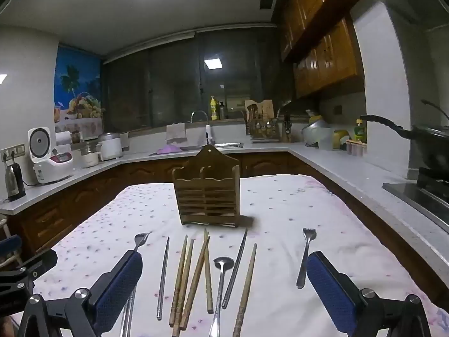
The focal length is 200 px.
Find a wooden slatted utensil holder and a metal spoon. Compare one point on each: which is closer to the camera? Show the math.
Wooden slatted utensil holder: at (206, 185), depth ≈ 43.5 cm
Metal spoon: at (224, 263), depth ≈ 33.2 cm
Depths: 33.2 < 43.5
Closer to the camera: metal spoon
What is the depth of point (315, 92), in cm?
136.4
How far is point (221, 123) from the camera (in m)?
1.93
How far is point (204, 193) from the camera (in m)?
0.44
